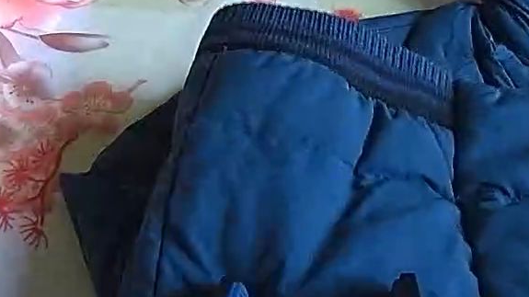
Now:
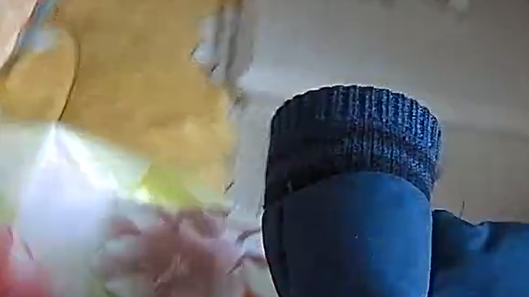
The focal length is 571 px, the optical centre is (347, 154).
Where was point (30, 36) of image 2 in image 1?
out of view
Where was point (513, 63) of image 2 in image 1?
out of view
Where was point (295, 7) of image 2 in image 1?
out of view
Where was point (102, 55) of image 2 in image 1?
out of view
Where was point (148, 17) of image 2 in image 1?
out of view
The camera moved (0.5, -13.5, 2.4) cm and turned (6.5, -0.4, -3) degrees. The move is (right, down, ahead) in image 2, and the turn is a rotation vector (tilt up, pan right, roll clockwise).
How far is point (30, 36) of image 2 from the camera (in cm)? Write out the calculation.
Match in image 1: out of view, so can't triangulate
Estimated depth ≈ 56.6 cm
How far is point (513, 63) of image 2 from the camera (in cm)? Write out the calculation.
Match in image 1: out of view, so can't triangulate
Estimated depth ≈ 77.7 cm
